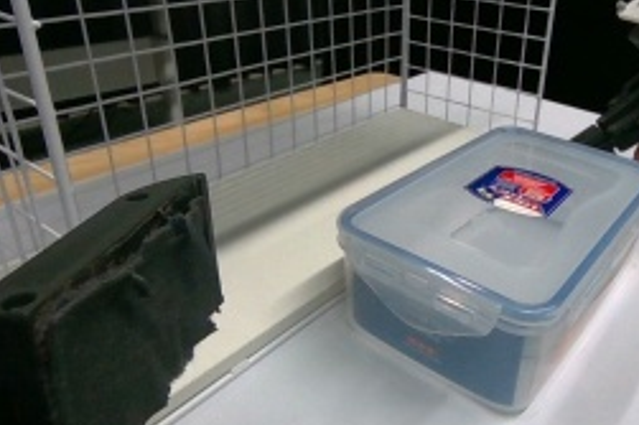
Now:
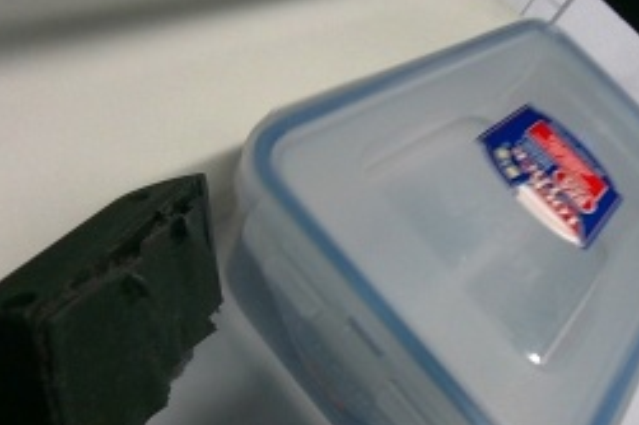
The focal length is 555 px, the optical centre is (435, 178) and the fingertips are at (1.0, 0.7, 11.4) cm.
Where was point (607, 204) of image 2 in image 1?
[560, 195]
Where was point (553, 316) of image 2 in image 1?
[531, 249]
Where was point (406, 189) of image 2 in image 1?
[427, 217]
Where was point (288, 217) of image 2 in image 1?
[365, 239]
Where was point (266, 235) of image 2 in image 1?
[356, 253]
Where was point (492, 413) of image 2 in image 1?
[499, 292]
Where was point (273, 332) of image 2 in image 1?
[384, 327]
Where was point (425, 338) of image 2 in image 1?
[452, 269]
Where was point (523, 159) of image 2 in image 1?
[495, 188]
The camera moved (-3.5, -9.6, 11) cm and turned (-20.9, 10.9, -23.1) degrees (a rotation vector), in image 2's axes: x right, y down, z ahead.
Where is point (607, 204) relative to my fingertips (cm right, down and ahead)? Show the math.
Same point in image 1: (560, 195)
Lens distortion: small
With the camera's turn undone = (560, 195) rotated by (20.9, -10.9, 23.1) degrees = (481, 21)
Shift in y = 21 - 204 = -183 px
Pixels from centre = 21 - 178 = -157 px
Depth = (focal length × move down - pixels from centre × move ahead) / shift = (555 × (-9.6) - (-157) × 11) / (-183) = (-5328 - (-1727)) / (-183) = -3601 / (-183) = 19.7 cm
Right of the camera = (x - centre x) × depth / focal length = (607 - 435) × 19.7 / 555 = 6.1 cm
Down from the camera = (y - centre y) × depth / focal length = (204 - 178) × 19.7 / 555 = 0.9 cm
Offset = (right, down, depth) - fingertips = (6.1, 0.9, 19.7) - (1.0, 0.7, 11.4) = (5.1, 0.2, 8.3) cm
If I closed now, would that point be between the fingertips? no
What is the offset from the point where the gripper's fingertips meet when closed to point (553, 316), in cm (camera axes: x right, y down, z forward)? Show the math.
Same point in image 1: (531, 249)
Lens distortion: small
With the camera's turn undone = (531, 249) rotated by (20.9, -10.9, 23.1) degrees = (432, 60)
Shift in y = 60 - 316 = -256 px
Pixels from centre = 60 - 178 = -118 px
Depth = (focal length × move down - pixels from centre × move ahead) / shift = (555 × (-9.6) - (-118) × 11) / (-256) = (-5328 - (-1298)) / (-256) = -4030 / (-256) = 15.7 cm
Right of the camera = (x - centre x) × depth / focal length = (553 - 435) × 15.7 / 555 = 3.3 cm
Down from the camera = (y - centre y) × depth / focal length = (316 - 178) × 15.7 / 555 = 3.9 cm
Offset = (right, down, depth) - fingertips = (3.3, 3.9, 15.7) - (1.0, 0.7, 11.4) = (2.3, 3.2, 4.3) cm
If I closed now, would that point be between the fingertips? no
